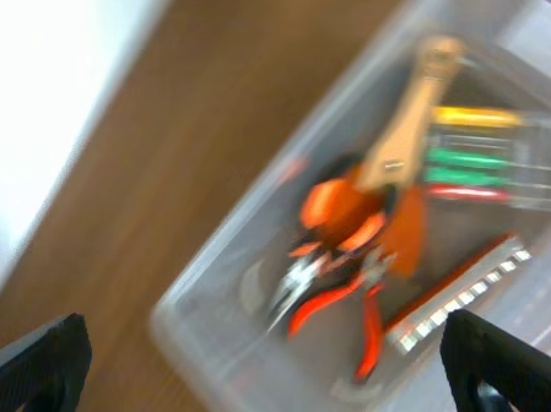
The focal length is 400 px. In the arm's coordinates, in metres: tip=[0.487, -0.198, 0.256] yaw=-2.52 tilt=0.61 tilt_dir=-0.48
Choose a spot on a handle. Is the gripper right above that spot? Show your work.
Handle: at (394, 158)
Where the gripper would land: (357, 258)
Error right in the image ≈ 0.030 m
Error up in the image ≈ 0.079 m
Image right, in the arm's axes = (cos(yaw), sin(yaw)) = (cos(-2.52), sin(-2.52)) = (-0.813, -0.582)
Image up, in the arm's axes = (-sin(yaw), cos(yaw)) = (0.582, -0.813)
Move = error right × image right + error up × image up = 0.030 × (-0.813, -0.582) + 0.079 × (0.582, -0.813) = (0.022, -0.082) m
New position = tip + move = (0.487, -0.198) + (0.022, -0.082) = (0.509, -0.280) m
Distance to move = √(0.022² + (-0.082)²) = 0.085 m
Lined up (within 0.02 m)? 0.085 ≥ 0.02, so no
